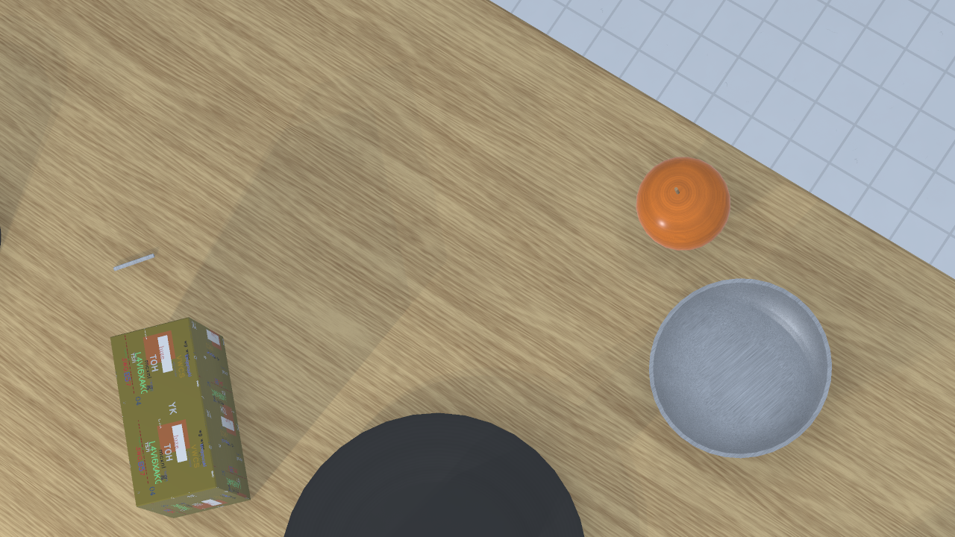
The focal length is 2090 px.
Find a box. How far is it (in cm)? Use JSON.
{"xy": [179, 418], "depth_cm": 153.8}
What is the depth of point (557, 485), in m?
1.53
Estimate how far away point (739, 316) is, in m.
1.53
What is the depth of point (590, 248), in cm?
158.1
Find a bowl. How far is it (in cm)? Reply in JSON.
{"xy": [740, 368], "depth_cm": 153.2}
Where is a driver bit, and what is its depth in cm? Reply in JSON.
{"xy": [133, 262], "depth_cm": 165.7}
